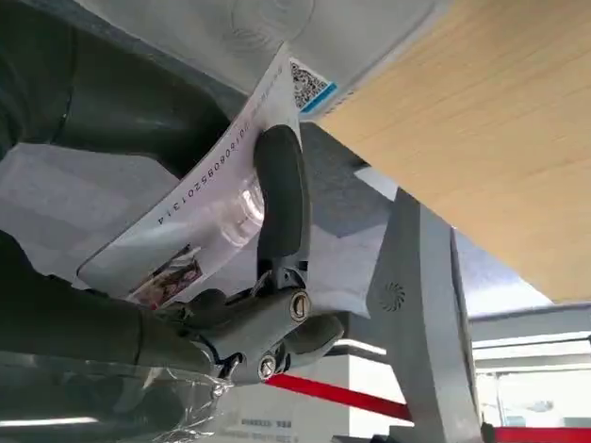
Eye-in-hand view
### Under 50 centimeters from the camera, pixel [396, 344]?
No.

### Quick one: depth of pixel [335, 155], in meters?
1.495 meters.

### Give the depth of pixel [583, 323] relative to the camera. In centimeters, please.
294.4 centimeters.

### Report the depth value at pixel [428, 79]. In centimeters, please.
20.7 centimeters.

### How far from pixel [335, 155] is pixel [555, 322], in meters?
2.540 meters.

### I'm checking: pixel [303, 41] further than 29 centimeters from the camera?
No.

